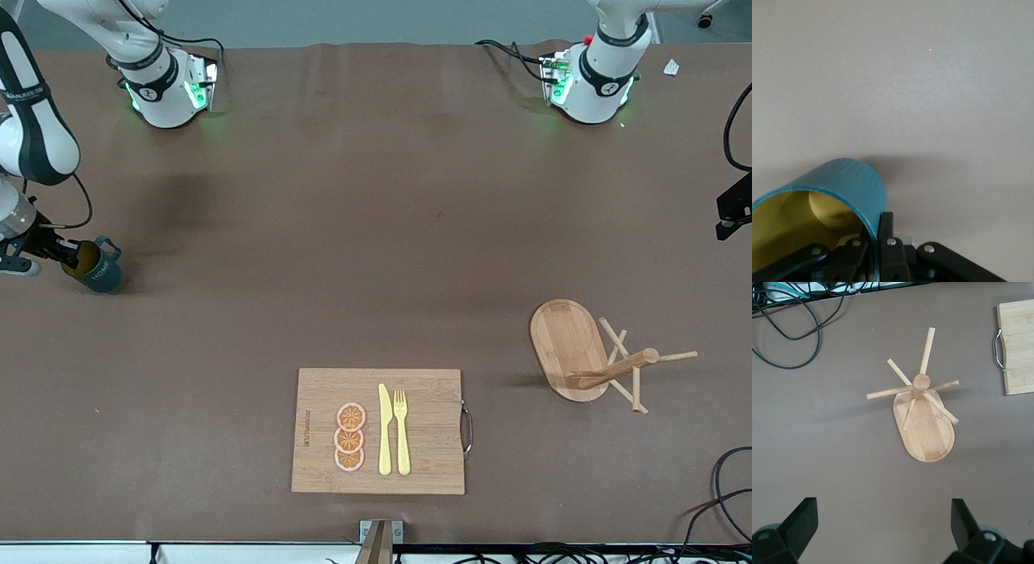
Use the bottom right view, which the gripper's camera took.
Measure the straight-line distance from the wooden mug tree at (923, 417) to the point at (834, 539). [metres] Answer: 0.429
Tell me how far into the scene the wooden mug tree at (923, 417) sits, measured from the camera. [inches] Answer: 24.0
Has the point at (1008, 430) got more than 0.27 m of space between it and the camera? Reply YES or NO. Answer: YES
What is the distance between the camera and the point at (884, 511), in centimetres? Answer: 63.5
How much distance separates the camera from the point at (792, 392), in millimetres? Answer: 633
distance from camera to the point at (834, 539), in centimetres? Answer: 64.5
